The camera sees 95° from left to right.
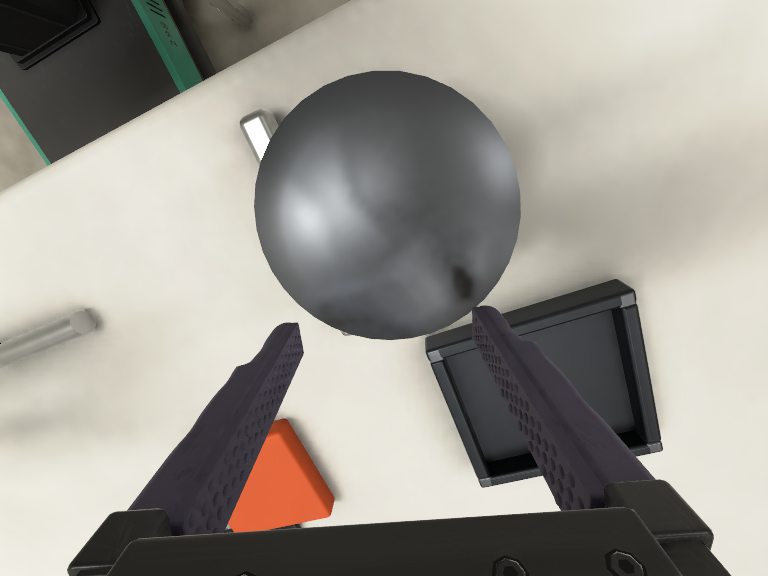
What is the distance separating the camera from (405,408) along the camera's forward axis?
33.9cm

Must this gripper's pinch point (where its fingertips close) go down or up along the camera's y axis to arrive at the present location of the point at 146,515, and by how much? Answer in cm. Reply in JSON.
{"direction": "down", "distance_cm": 2.5}

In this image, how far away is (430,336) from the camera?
30.4cm

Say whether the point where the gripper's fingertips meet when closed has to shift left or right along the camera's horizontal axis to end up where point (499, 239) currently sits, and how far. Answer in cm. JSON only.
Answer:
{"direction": "right", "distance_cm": 5.4}

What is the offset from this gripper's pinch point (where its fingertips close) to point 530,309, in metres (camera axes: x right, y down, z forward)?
(0.116, -0.003, 0.114)

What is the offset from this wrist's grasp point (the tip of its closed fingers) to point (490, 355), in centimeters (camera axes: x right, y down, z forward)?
(4.0, 0.6, -3.1)

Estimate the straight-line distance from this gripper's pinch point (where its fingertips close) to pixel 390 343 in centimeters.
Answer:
15.0

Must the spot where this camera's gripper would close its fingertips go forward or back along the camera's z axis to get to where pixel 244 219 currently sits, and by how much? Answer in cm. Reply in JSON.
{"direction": "forward", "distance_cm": 11.7}

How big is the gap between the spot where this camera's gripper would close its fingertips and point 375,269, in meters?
0.031

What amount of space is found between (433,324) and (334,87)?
0.122 metres

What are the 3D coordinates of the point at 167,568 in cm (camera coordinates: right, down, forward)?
(-3.2, 4.2, 5.2)

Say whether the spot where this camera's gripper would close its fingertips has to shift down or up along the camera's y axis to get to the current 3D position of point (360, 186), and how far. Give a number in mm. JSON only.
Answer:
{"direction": "up", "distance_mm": 67}

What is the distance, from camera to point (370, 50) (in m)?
0.234

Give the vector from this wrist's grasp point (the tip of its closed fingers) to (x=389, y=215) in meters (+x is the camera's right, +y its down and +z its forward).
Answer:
(0.002, -0.054, -0.003)

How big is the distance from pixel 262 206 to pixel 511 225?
0.395ft

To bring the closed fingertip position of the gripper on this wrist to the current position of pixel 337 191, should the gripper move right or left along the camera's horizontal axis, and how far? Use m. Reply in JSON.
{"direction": "left", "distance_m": 0.022}

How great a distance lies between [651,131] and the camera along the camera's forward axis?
237 millimetres

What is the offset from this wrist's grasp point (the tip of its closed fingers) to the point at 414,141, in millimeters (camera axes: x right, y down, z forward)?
(12, -84, -15)

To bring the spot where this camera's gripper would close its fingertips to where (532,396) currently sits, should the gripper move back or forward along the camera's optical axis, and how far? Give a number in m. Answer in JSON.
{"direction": "back", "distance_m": 0.069}

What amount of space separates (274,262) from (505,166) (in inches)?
4.78
